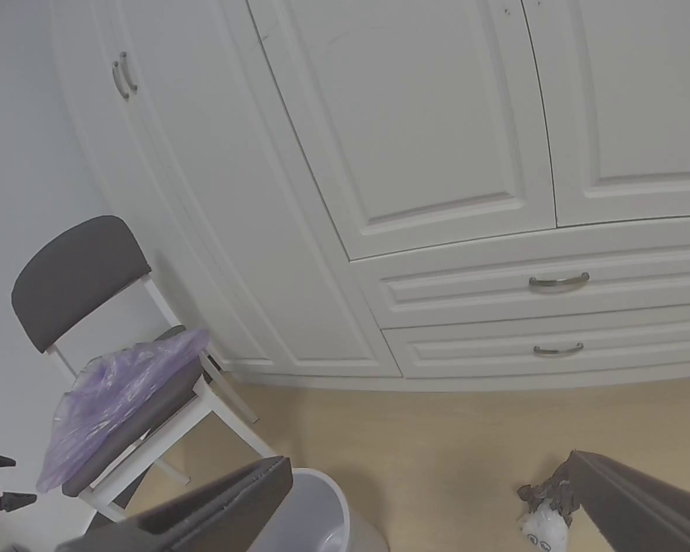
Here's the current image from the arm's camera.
depth order the spot at (606, 252) vs the spot at (390, 361) - farther ... spot at (390, 361)
range to the spot at (161, 174) (millimeters) ... 728
the spot at (531, 549) distance from viewpoint (millimeters) ... 338
farther item, the spot at (159, 378) vs the spot at (478, 147) ... spot at (159, 378)
